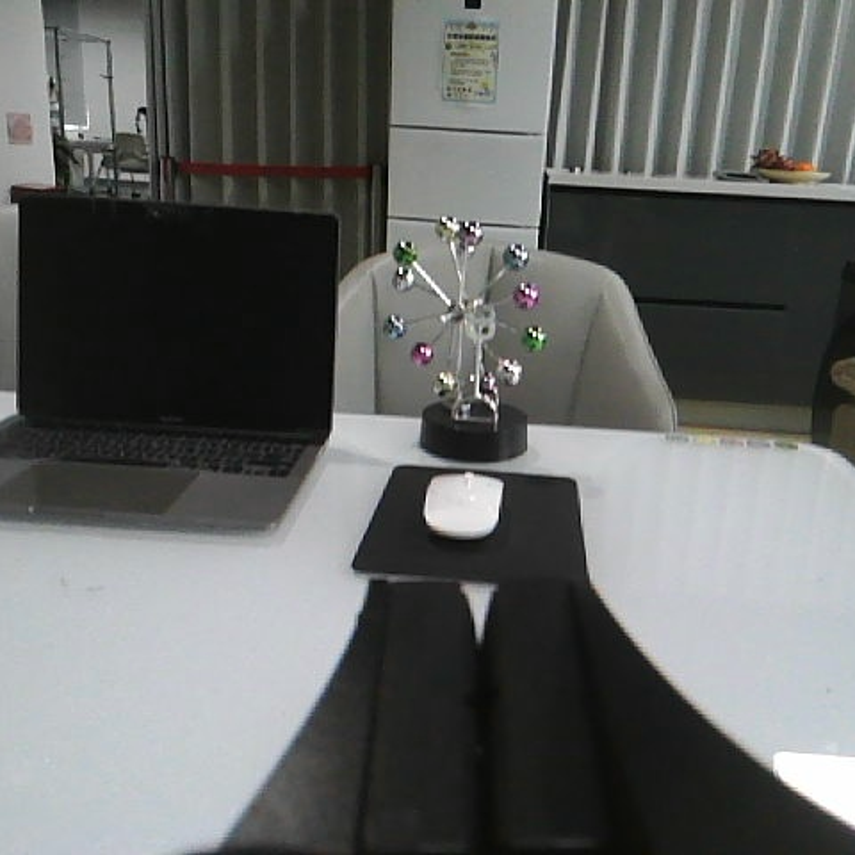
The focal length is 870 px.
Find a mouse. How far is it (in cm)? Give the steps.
Pixel: (464, 499)
Endpoints: (424, 505), (499, 505)
Apparent size = 499 − 424 = 75 px
True size ≈ 5.5 cm
Depth = focal length × true size ÷ apparent size = 870 × 5.5 ÷ 75 = 63.8 cm
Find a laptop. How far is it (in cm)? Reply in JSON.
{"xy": [179, 321], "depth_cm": 81.9}
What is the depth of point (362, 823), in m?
0.075
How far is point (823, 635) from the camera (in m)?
0.545
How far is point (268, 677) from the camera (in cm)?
47.4
